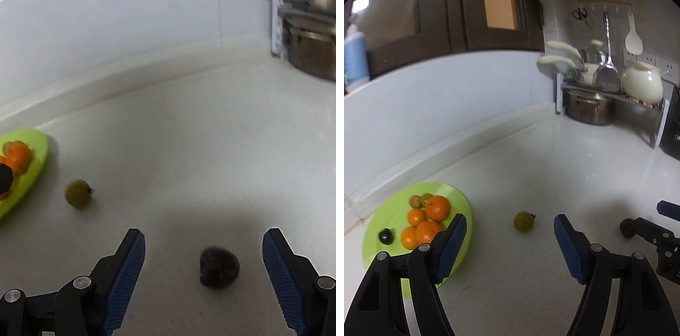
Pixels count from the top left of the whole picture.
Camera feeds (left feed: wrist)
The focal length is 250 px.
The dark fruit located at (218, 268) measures 1in across.
